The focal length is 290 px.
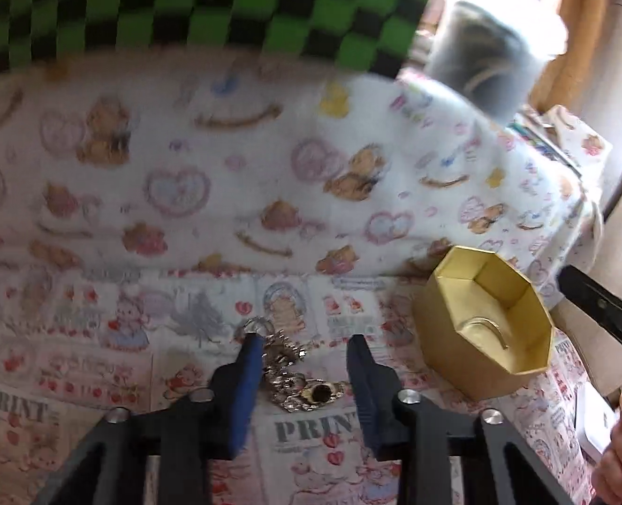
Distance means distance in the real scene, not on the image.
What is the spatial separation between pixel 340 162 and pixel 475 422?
130 millimetres

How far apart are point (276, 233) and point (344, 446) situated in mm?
129

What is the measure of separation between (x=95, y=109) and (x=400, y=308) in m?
0.23

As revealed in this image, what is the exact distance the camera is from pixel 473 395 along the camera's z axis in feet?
0.52

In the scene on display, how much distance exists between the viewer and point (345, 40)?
0.269 feet

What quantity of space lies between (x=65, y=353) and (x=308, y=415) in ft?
0.46

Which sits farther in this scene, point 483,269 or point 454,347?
point 483,269

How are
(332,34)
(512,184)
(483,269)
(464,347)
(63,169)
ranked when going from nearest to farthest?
(332,34), (63,169), (464,347), (512,184), (483,269)

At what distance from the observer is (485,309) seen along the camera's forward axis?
0.746 feet

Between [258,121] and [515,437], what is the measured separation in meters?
0.15

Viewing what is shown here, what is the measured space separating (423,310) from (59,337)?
241 mm

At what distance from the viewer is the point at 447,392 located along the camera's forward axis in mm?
163

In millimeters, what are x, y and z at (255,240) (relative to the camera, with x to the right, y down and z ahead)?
(-34, -8, 175)

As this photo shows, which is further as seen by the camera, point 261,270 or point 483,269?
point 483,269

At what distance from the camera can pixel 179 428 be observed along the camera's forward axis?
5.8 cm

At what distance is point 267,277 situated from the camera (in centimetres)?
19.3

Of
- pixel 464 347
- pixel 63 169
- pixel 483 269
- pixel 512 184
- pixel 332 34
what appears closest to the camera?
pixel 332 34

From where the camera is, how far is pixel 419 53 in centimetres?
19.5

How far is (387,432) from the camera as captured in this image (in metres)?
0.07

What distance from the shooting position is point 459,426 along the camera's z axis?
0.06m

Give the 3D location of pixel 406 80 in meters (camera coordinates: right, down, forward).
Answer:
(0.049, -0.087, 0.122)

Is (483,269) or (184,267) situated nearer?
(184,267)

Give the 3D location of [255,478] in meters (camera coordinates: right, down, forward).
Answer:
(-0.025, 0.106, 0.102)
